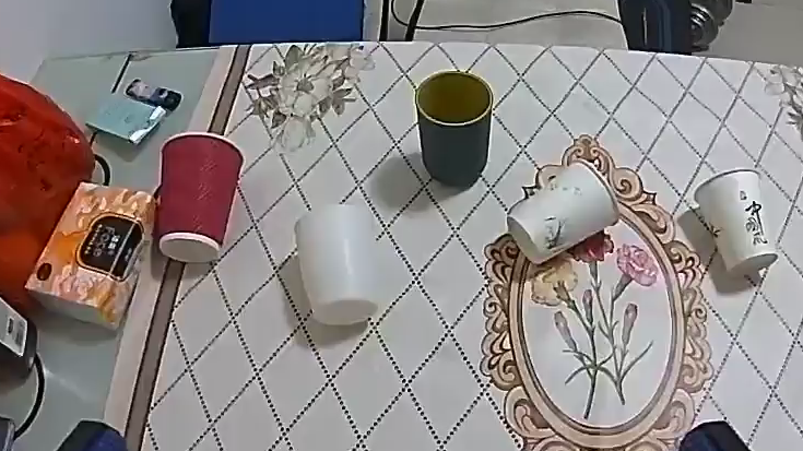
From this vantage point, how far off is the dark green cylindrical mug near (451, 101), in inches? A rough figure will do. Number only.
26

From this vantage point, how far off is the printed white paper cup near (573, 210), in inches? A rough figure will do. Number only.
24

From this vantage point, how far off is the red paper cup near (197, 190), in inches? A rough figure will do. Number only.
25

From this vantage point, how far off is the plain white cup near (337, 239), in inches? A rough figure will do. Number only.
23

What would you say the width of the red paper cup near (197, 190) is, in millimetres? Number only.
78

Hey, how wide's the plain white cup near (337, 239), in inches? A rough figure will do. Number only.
3

